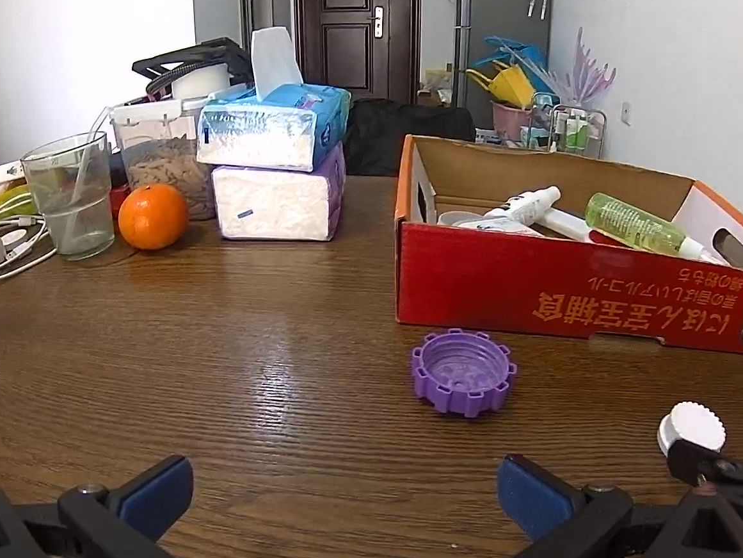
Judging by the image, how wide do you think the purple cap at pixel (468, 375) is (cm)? That'd be about 5 cm.
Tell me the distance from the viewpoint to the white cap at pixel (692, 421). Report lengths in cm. Roughly 20 cm from the viewpoint.
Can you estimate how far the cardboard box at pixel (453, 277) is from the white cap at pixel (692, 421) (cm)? It's about 16 cm.
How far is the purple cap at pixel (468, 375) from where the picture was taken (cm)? It's roughly 24 cm from the lens.
